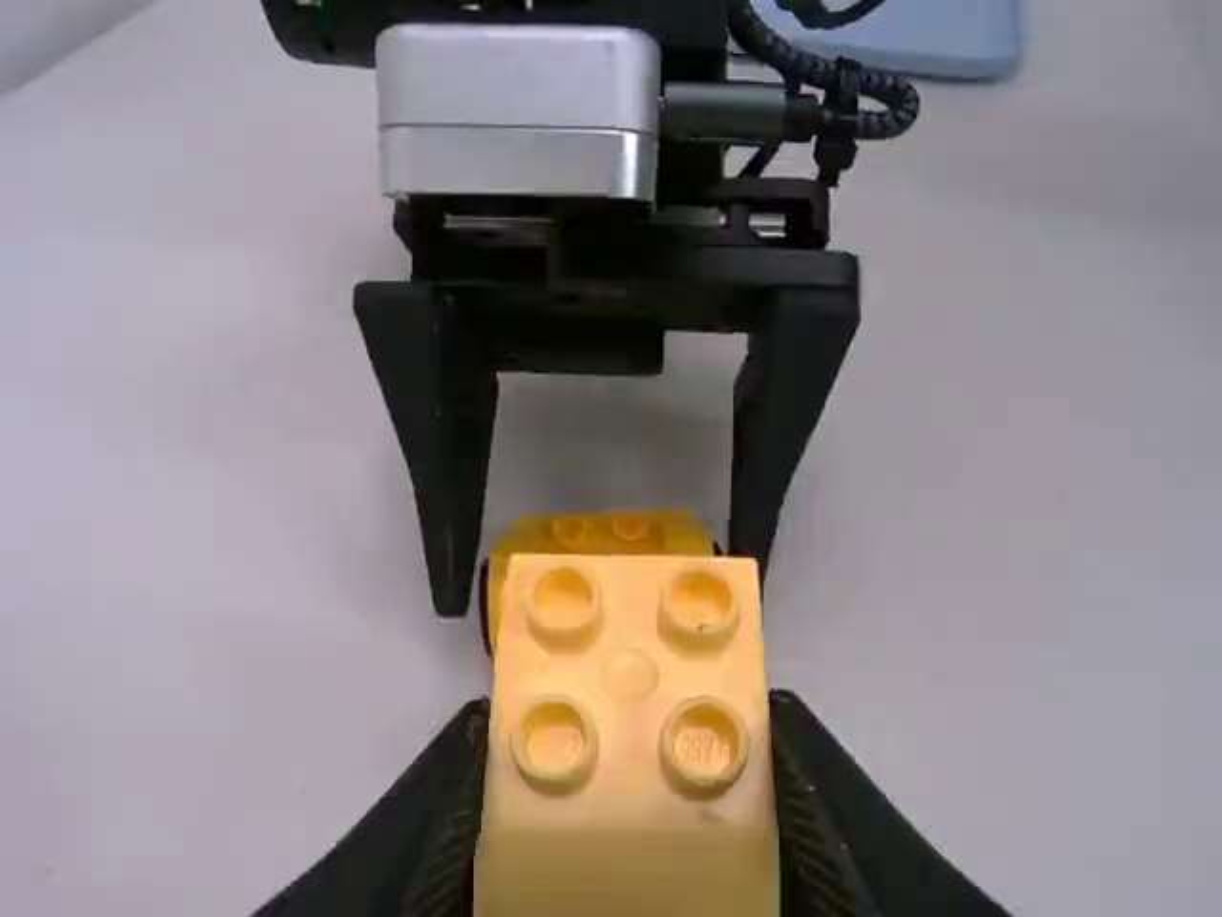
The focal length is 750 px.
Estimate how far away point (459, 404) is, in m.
0.178
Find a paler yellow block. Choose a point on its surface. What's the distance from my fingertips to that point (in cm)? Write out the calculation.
Where the fingertips would meet: at (631, 736), depth ≈ 9.5 cm
Paler yellow block: at (631, 862), depth ≈ 7.8 cm
Forward = object depth - fingertip depth = 7.8 - 9.5 = -1.7 cm
Right of the fingertips ≈ 0.0 cm
Down from the fingertips ≈ 0.7 cm
Total distance = sqrt(forward^2 + right^2 + down^2) = sqrt((-1.7)^2 + 0.0^2 + 0.7^2) = 1.8 cm
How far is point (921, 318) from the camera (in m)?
0.280
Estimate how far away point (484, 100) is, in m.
0.108
